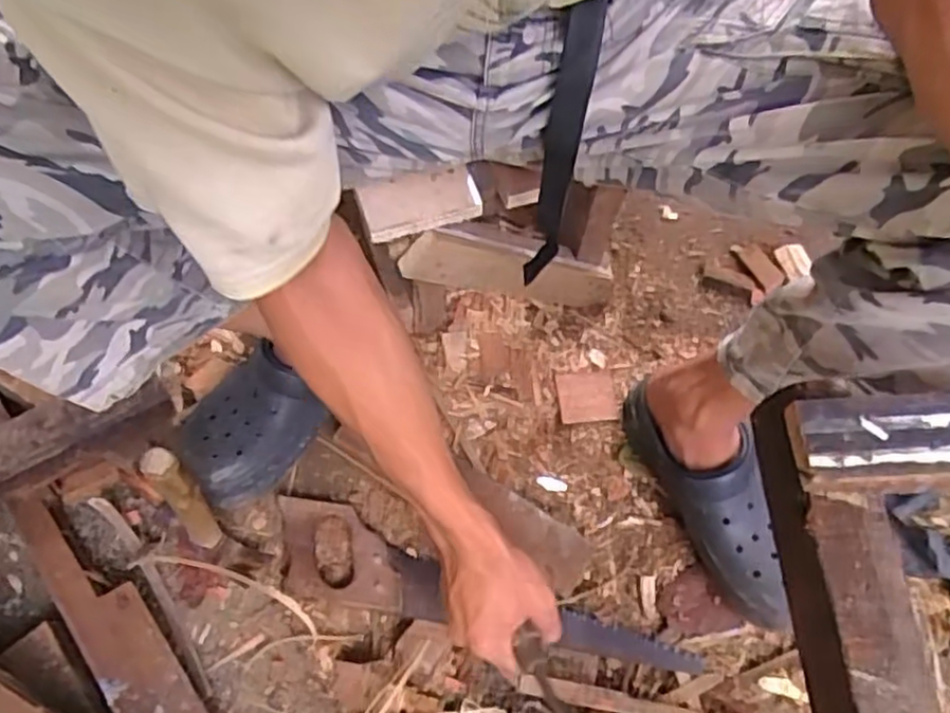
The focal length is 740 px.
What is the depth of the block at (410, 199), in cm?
64.7
